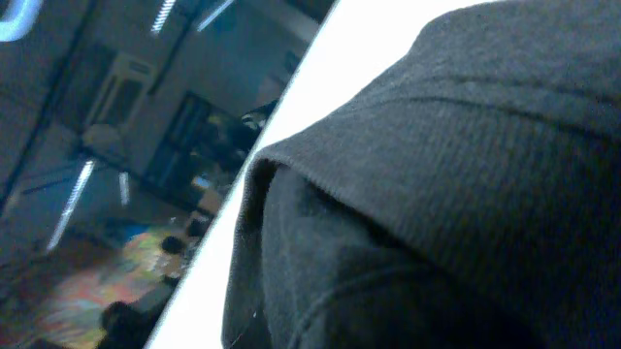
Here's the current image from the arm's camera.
In camera coordinates, pixel [19, 325] has a depth of 2.47 m.
Measured point to point, pixel [19, 325] and pixel [125, 132] are 1.73 m apart.
The camera is separated from pixel [70, 102] by 2.45 m.
In camera coordinates, pixel [173, 145] has a depth of 2.60 m.
Between pixel [70, 102] and pixel [113, 176], the distance is 0.66 m.
The z-distance from the camera to pixel [34, 97] is 2.37 m.
